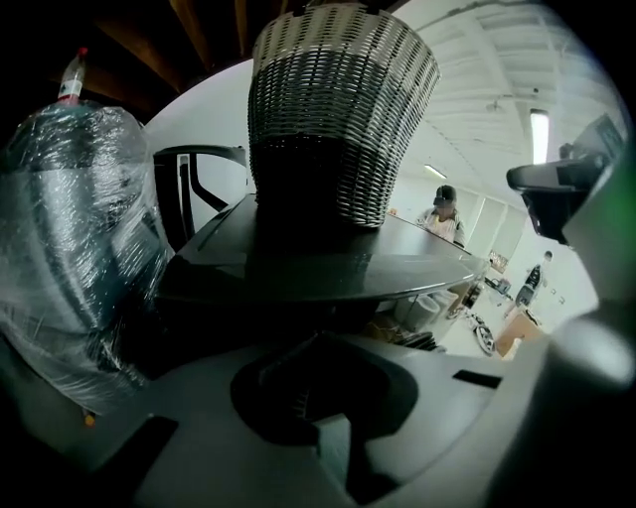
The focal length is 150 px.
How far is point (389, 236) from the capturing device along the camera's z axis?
241 mm

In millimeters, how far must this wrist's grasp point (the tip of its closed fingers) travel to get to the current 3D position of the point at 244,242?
111

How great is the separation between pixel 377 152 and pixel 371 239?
157 millimetres

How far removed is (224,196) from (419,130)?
376.5cm

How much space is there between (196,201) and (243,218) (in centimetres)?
79.6

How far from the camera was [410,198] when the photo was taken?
5154 millimetres

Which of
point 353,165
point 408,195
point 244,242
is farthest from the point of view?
point 408,195

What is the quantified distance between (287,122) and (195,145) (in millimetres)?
862

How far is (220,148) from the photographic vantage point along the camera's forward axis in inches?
25.99

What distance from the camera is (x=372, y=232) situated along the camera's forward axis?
238mm

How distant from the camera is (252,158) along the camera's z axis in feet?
0.809

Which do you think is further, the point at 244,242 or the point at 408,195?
the point at 408,195

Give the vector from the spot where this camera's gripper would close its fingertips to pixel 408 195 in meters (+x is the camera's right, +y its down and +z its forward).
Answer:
(3.609, -2.401, 5.037)

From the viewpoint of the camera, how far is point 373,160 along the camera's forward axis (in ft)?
0.723

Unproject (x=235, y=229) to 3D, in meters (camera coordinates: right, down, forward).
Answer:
(-0.099, -0.031, 0.166)

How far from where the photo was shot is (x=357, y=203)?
24.6 centimetres

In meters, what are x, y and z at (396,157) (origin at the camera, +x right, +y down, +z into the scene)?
(0.157, -0.196, 0.247)

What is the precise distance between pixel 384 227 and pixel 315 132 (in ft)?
0.728

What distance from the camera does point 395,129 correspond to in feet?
0.673

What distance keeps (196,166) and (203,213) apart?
27.4cm

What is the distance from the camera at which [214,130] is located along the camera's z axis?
0.857 meters

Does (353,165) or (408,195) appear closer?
(353,165)

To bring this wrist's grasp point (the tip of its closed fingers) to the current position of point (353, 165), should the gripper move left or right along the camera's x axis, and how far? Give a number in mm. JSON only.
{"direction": "right", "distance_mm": 50}

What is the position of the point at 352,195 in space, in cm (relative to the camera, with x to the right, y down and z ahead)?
(5.9, -10.0, 23.9)

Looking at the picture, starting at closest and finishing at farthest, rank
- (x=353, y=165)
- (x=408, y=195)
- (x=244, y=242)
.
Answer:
1. (x=244, y=242)
2. (x=353, y=165)
3. (x=408, y=195)
